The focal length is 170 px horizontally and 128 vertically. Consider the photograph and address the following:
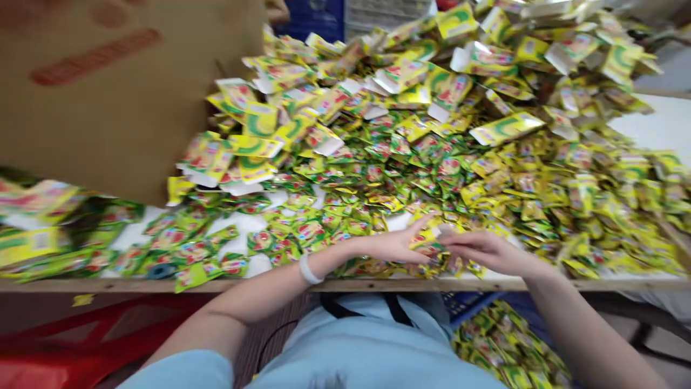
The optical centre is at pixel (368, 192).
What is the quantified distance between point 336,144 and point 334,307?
0.413 metres

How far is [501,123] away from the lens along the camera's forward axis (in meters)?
0.358

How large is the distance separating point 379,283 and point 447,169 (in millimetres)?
325

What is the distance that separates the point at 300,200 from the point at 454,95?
43.5cm

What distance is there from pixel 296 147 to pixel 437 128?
1.022 ft

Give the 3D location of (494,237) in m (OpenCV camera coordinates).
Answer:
(0.164, 0.077, 0.224)

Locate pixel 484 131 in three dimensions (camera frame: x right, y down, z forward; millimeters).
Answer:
(242, -170, 360)

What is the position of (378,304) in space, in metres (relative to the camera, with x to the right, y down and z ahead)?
(0.018, 0.274, 0.318)

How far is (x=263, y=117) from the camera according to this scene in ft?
1.139

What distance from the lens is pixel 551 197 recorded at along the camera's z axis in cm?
38.0

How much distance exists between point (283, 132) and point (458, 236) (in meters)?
0.408

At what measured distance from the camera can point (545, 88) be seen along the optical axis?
352mm

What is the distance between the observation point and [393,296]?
332 mm

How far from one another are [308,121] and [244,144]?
136mm

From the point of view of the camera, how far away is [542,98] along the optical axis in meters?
0.365

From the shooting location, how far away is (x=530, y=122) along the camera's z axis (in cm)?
34.1

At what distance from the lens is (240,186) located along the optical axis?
1.090ft

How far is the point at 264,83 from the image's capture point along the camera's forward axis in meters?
0.352
